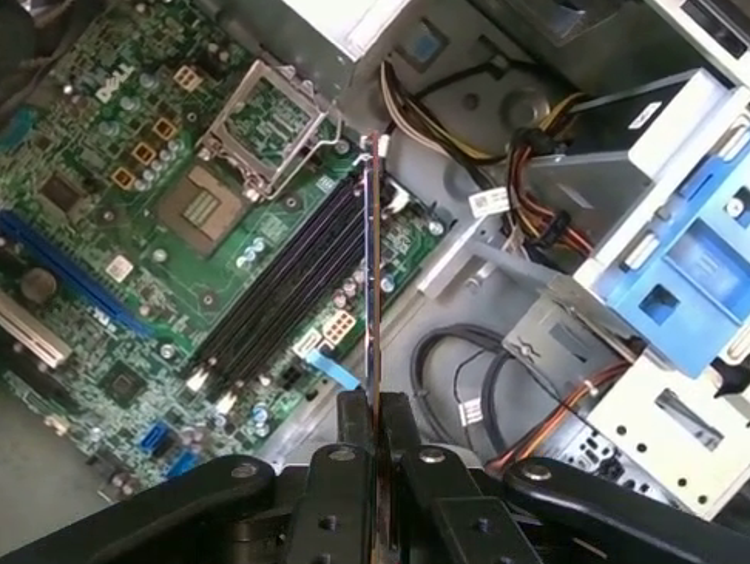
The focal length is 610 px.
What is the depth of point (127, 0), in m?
0.342
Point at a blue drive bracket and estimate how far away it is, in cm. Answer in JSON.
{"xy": [747, 215], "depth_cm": 20.7}
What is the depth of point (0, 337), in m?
0.351
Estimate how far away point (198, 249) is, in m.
0.351
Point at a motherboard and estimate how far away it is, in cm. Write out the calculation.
Pixel: (142, 261)
Opposite edges: (26, 402), (310, 90)
Span in pixels = √((310 - 26)² + (402 - 90)²) = 422 px
True span ≈ 24.7 cm
Distance = focal length · true span / span in pixels = 610 · 24.7 / 422 = 35.7 cm
